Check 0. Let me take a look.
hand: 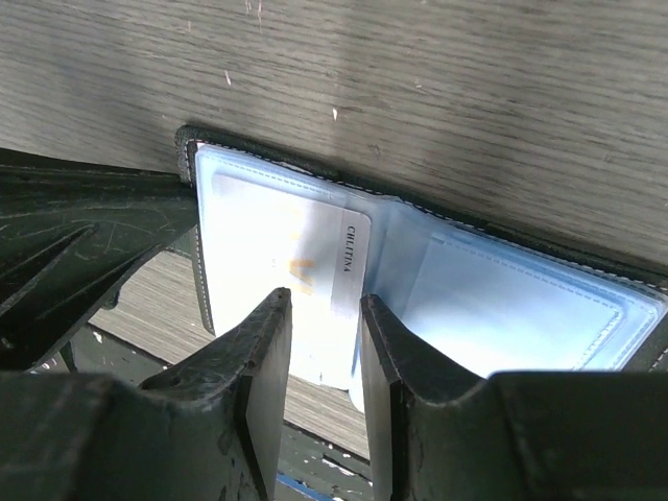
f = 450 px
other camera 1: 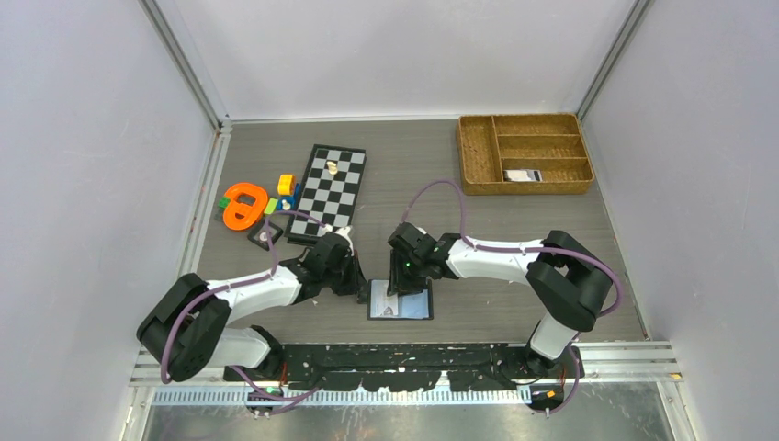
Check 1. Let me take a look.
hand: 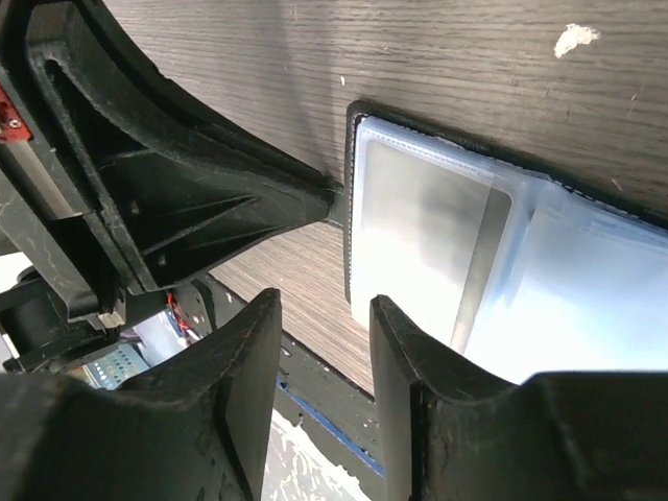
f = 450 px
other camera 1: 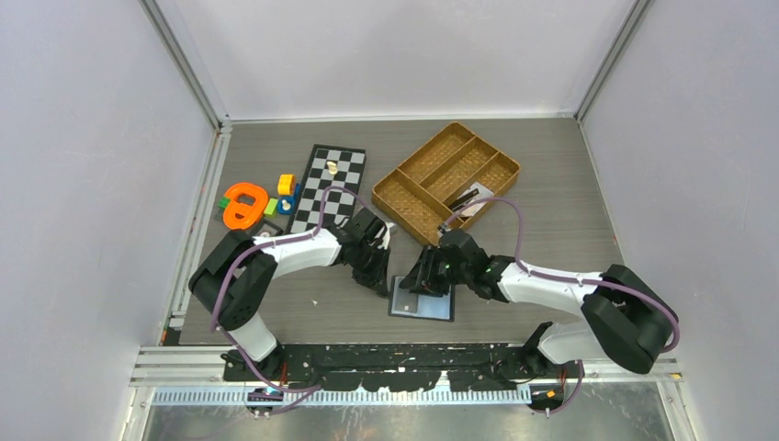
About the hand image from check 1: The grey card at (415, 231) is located 4.2 cm from the end effector's fingertips.
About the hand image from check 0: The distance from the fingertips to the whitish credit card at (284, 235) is 2.6 cm.
